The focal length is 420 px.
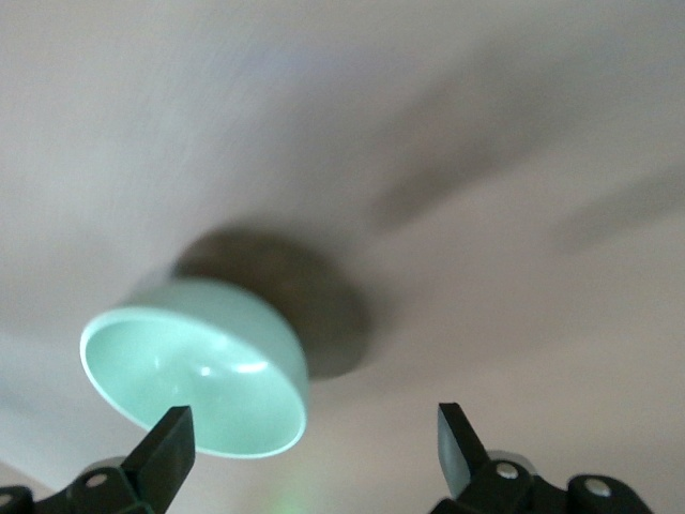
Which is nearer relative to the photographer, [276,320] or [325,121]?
[325,121]

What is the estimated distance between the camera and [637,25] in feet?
0.461

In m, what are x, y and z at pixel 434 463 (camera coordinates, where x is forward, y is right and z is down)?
(0.340, 0.073, 0.169)

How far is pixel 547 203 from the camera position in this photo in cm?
18.5

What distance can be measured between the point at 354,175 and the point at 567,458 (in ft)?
0.877

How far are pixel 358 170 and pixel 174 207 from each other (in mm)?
104

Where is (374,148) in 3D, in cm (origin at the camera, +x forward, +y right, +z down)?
(18.5, 1.3, -4.9)

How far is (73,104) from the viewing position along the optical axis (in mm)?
197

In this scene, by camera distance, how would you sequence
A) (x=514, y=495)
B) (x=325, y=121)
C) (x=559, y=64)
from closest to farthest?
(x=514, y=495) → (x=559, y=64) → (x=325, y=121)

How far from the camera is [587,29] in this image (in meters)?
0.144

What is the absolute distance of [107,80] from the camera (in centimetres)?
18.7

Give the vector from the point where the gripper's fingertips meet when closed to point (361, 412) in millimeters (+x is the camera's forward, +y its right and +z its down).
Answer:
(152, 23, 58)

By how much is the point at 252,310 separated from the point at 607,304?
0.614 ft

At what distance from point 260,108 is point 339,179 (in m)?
0.047

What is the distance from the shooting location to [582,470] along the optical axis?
30.7cm

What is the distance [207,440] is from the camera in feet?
0.927

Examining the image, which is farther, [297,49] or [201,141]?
[201,141]

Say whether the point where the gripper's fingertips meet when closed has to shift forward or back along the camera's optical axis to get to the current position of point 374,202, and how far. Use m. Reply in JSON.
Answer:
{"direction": "forward", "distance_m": 0.037}

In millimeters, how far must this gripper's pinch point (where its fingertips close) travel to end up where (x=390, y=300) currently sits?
90

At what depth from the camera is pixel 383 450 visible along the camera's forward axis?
34.3 centimetres

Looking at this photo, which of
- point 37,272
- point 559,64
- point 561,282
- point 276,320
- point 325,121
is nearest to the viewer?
point 559,64

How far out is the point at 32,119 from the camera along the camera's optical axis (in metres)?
0.207

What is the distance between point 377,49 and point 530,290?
0.141 metres

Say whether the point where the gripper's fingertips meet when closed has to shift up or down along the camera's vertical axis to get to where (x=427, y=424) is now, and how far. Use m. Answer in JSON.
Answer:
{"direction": "down", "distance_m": 0.064}

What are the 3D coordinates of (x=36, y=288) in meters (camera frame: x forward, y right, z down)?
(0.296, -0.223, 0.022)

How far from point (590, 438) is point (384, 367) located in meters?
0.151
